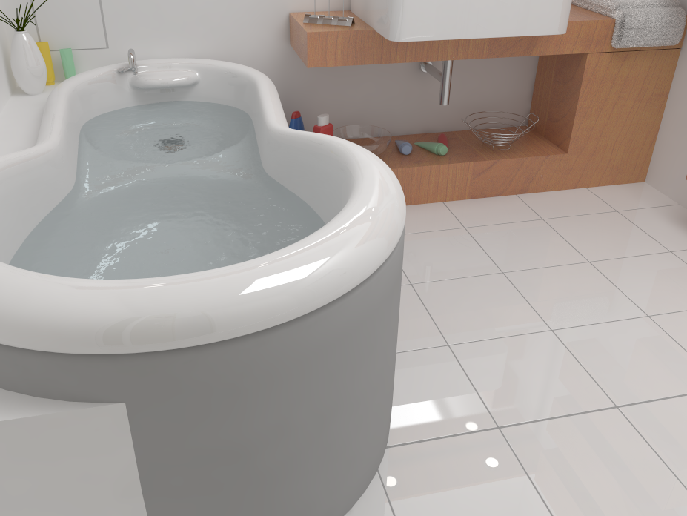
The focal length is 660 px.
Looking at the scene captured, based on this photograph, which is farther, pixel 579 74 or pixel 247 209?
pixel 579 74

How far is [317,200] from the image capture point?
1670mm

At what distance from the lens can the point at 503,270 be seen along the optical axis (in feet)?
7.50

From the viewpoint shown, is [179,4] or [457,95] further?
[457,95]

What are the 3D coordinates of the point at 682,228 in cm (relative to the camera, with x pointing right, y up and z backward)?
(132, 11, -257)

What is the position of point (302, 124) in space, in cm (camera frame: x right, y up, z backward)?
(-17, 54, -266)

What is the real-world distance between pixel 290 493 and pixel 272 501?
0.13 feet

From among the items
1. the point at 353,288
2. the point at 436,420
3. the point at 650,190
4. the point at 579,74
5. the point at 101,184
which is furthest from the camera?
the point at 650,190

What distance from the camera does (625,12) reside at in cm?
249

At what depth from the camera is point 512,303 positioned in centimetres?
212

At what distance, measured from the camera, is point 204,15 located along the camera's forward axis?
8.14 feet

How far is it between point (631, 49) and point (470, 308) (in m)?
1.32

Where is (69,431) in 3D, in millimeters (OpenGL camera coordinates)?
(-425, -268, -1014)

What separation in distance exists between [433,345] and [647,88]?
5.16ft

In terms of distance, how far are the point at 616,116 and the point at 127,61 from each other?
6.49ft

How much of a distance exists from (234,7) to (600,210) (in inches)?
65.6

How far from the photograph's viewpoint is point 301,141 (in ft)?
5.58

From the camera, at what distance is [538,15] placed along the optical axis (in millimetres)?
2229

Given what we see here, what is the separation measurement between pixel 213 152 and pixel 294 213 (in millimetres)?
507

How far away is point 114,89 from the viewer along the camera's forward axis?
236 cm

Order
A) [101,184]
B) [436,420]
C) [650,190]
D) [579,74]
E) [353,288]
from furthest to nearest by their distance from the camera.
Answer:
[650,190] > [579,74] > [101,184] > [436,420] > [353,288]

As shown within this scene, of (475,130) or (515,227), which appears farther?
(475,130)

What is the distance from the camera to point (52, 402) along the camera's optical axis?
1009 mm
